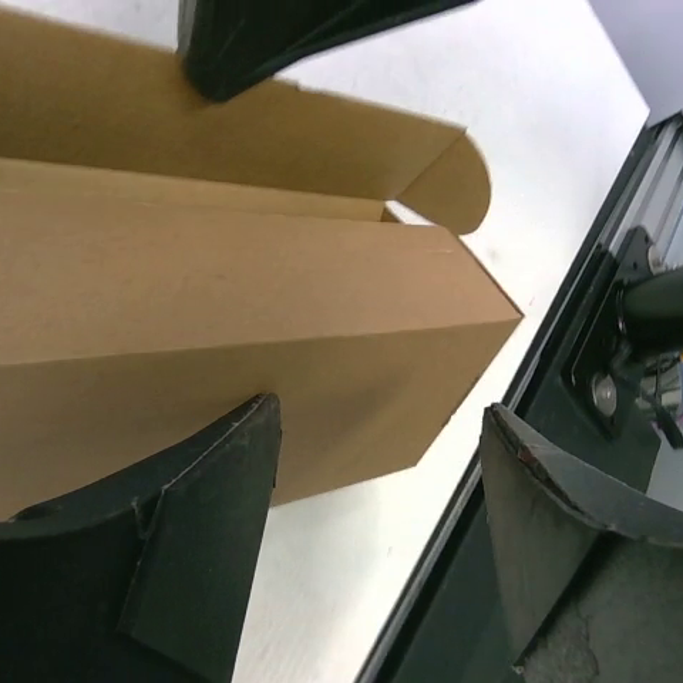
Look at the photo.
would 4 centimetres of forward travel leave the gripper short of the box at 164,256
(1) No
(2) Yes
(1)
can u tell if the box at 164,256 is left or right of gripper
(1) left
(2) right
(1)
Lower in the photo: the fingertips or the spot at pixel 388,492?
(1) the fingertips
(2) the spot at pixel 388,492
(2)
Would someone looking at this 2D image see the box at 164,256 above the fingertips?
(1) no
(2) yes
(2)
